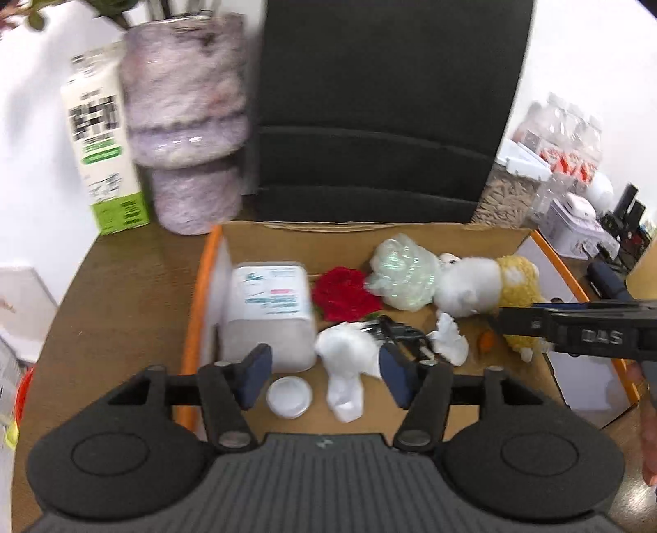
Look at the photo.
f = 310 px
depth of pixel (334, 281): 0.255 m
camera-to-pixel (294, 407) distance: 0.197 m
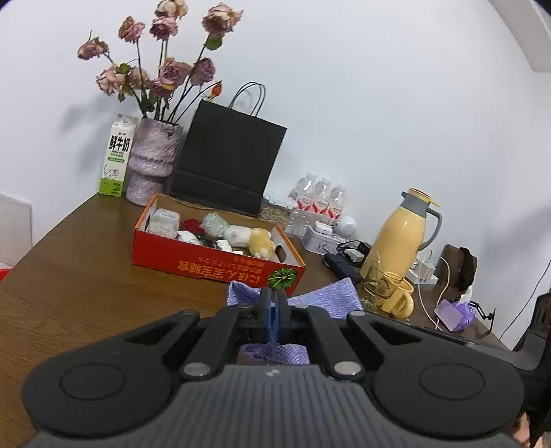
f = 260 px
depth of pixel (240, 204): 0.722 m
camera-to-pixel (303, 147) distance: 0.809 m
